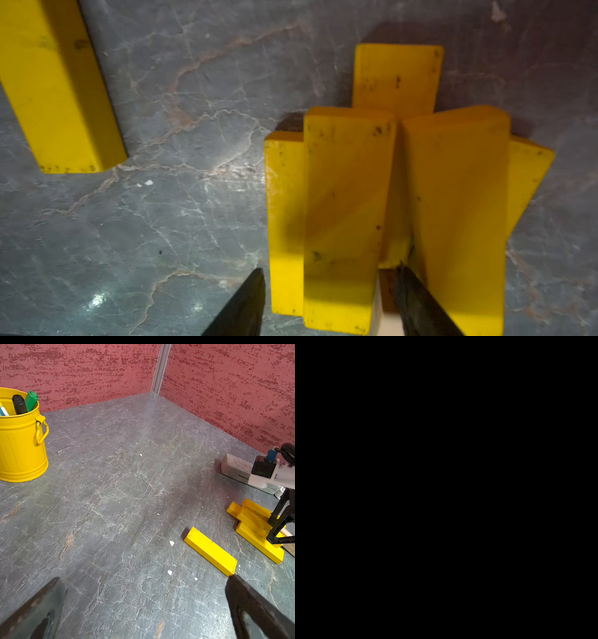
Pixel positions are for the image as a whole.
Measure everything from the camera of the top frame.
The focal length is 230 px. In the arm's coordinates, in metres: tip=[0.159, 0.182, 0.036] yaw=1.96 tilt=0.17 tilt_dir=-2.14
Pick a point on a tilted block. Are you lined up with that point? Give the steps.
Tilted block: at (458, 216)
Going straight down, the gripper lands at: (330, 281)
Gap right in the image ≈ 0.045 m
Gap up in the image ≈ 0.032 m
Image right, in the arm's axes = (cos(yaw), sin(yaw)) = (cos(1.96), sin(1.96)) = (-0.379, 0.925)
Image up, in the arm's axes = (-sin(yaw), cos(yaw)) = (-0.925, -0.379)
Move = gap right × image right + gap up × image up = 0.045 × (-0.379, 0.925) + 0.032 × (-0.925, -0.379) = (-0.047, 0.029) m
Goal = tip + move = (0.159, 0.182) + (-0.047, 0.029) = (0.112, 0.211) m
Length of the move = √((-0.047)² + 0.029²) = 0.055 m
Lined up (within 0.02 m)? 0.055 ≥ 0.02, so no
